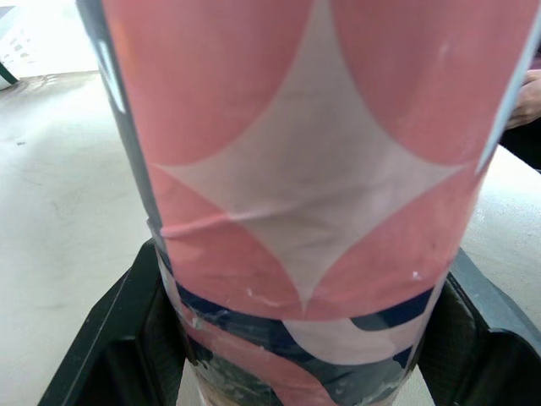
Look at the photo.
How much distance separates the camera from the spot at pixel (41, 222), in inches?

5.2

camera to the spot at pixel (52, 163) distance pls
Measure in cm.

16.2

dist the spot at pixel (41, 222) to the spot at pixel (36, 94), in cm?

13.7

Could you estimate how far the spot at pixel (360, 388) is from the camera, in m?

0.060

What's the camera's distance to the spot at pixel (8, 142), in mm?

178

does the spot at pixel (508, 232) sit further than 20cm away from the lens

no

